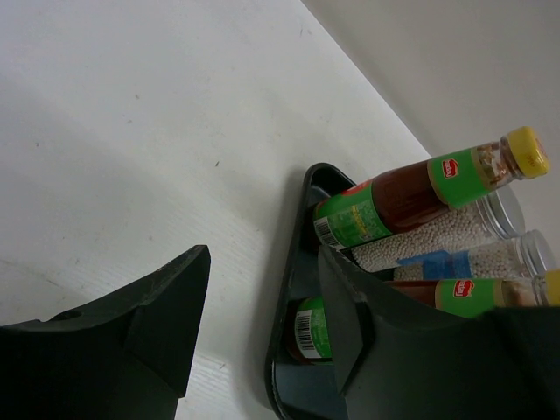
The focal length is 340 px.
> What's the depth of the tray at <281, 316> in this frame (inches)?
9.9
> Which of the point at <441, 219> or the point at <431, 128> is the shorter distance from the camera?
point at <441, 219>
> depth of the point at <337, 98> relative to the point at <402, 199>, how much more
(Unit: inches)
8.1
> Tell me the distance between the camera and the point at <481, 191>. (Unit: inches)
9.1
